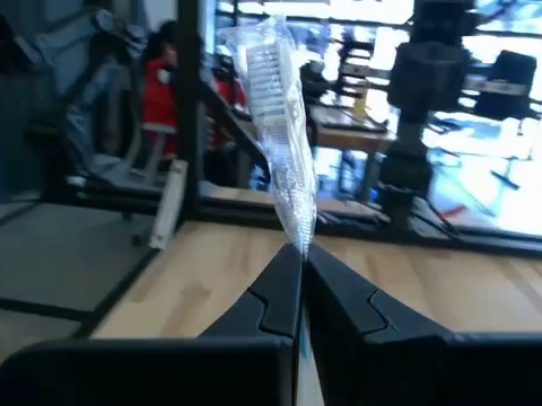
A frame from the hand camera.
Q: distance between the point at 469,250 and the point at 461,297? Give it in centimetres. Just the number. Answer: 14.6
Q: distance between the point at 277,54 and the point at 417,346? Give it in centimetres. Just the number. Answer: 8.8
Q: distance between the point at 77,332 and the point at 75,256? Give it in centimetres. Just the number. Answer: 16.7
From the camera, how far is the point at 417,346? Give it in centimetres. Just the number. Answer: 4.4
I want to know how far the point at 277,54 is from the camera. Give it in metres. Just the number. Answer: 0.107
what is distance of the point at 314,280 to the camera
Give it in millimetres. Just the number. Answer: 87
